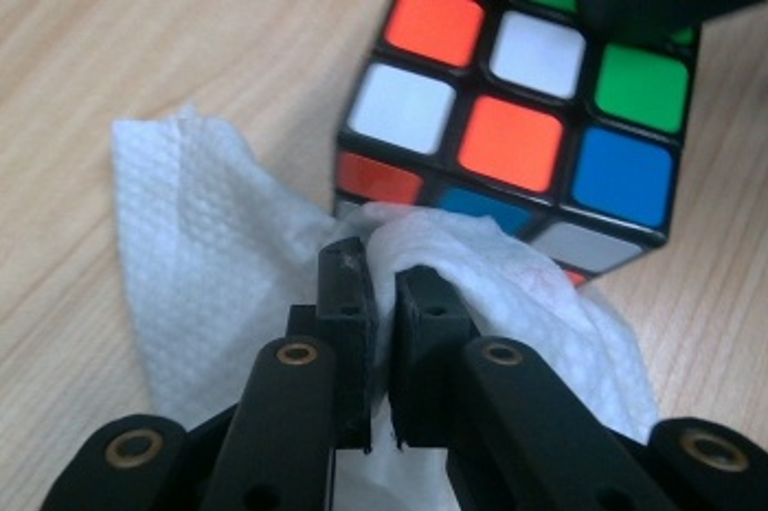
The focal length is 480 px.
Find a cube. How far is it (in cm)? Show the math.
Position in the image: (516, 115)
Opposite edges: (354, 90), (677, 165)
Span in pixels = sqrt((677 - 354)^2 + (165 - 90)^2) = 332 px
Actual span: about 5.4 cm
Depth = focal length * actual span / span in pixels = 480 * 5.4 / 332 = 7.8 cm
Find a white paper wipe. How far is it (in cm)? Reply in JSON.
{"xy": [224, 235], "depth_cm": 12.2}
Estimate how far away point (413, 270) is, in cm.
7.2
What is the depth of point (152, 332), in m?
0.123
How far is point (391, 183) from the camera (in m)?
0.078
